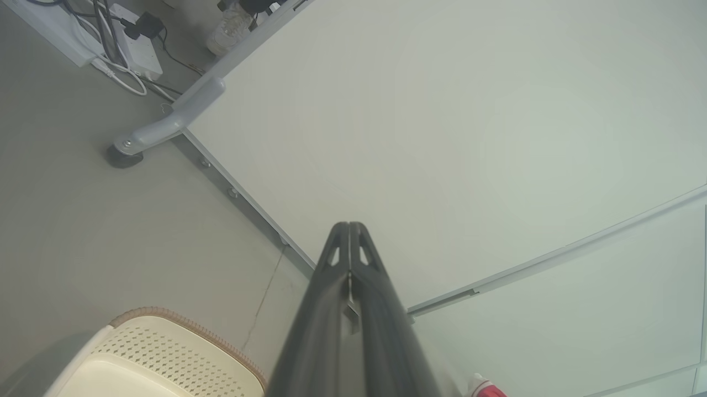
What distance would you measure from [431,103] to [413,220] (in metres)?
0.333

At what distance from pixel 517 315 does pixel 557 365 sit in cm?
47.9

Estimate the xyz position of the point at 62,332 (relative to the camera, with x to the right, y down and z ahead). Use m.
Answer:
(-0.410, 0.201, 0.355)

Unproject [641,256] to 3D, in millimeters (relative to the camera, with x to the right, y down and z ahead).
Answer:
(915, 208, 805)

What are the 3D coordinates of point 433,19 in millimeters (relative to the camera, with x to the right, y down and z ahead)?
(160, -338, 523)

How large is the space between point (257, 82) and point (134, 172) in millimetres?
328

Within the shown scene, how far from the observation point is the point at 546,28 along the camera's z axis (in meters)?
0.516

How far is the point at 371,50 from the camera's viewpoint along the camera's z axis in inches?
21.95

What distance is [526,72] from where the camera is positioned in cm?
56.2

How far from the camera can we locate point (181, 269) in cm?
55.8

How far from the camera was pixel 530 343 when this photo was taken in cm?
108.0

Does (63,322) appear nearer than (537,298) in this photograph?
Yes

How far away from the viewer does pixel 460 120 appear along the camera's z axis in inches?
24.64

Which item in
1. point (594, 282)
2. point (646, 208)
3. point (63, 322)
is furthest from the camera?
point (594, 282)

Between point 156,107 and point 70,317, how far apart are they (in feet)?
1.779

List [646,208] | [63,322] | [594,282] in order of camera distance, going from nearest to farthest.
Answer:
[63,322], [646,208], [594,282]

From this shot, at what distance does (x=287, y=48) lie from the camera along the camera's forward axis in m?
0.564

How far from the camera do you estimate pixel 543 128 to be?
2.047 feet

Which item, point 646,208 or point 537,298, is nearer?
point 646,208

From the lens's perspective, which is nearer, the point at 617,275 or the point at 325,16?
the point at 325,16

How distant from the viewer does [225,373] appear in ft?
1.387

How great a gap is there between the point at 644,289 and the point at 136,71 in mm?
1743

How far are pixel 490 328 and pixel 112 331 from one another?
45.94 inches
